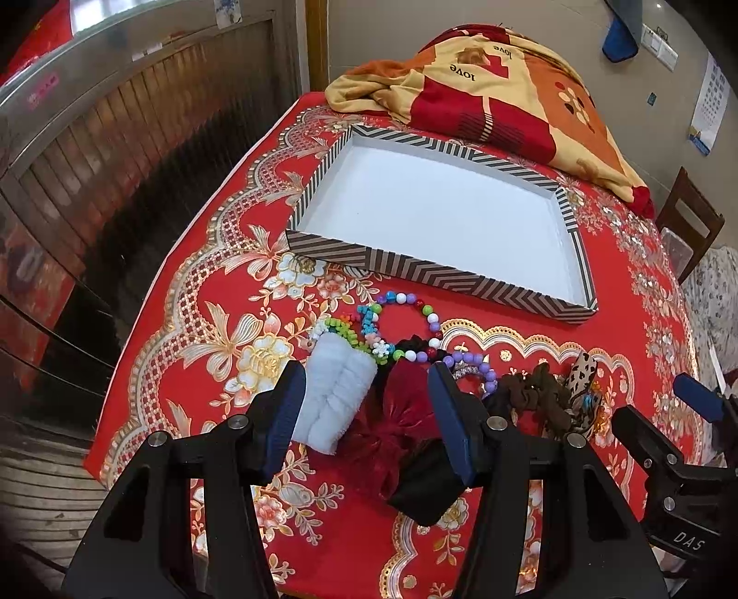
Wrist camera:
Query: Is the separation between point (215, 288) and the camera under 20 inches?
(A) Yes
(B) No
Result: A
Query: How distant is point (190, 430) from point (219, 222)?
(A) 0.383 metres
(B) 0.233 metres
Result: B
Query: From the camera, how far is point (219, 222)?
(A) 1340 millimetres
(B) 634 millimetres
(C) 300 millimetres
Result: C
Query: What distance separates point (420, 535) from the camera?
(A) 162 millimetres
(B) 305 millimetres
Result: A
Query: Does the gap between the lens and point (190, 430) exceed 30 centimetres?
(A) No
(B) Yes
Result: A
